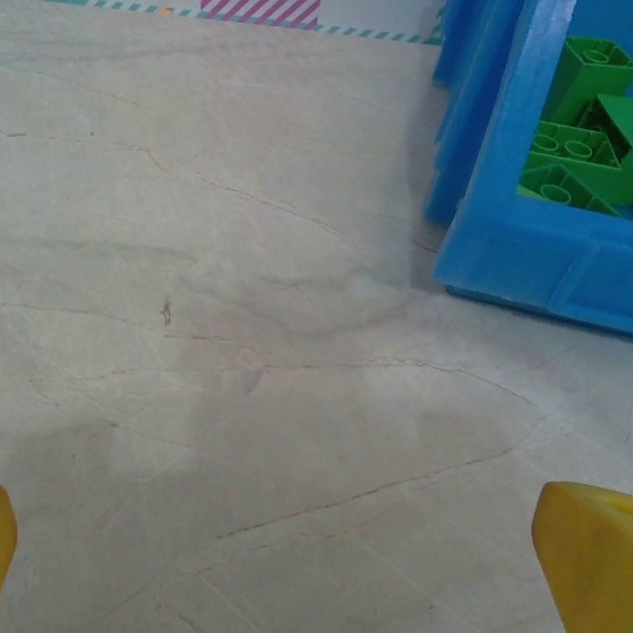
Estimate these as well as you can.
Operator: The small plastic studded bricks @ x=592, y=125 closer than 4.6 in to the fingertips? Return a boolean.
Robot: false
